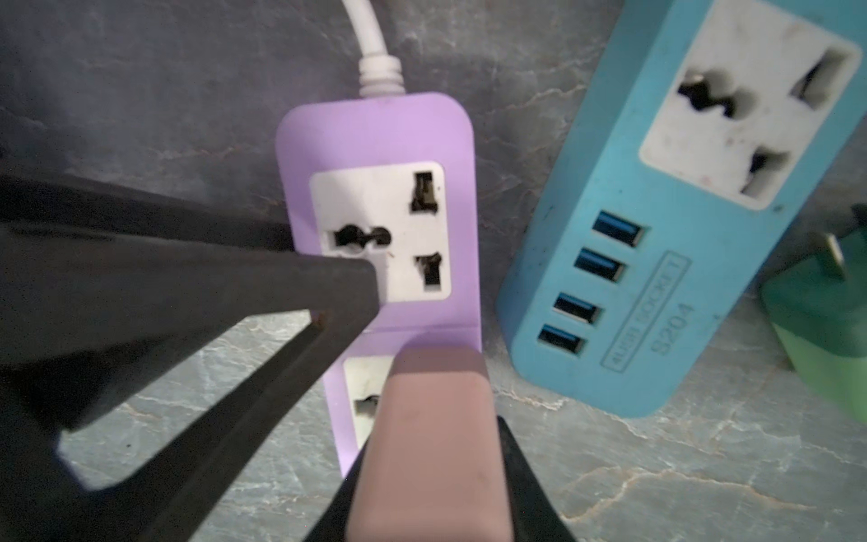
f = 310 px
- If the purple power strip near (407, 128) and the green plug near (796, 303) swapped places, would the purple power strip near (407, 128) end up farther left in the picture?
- no
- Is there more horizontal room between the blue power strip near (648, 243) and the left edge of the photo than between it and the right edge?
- yes
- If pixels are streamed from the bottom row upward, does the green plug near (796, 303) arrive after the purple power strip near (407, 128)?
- no
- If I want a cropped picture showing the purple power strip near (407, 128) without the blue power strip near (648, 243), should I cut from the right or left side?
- right
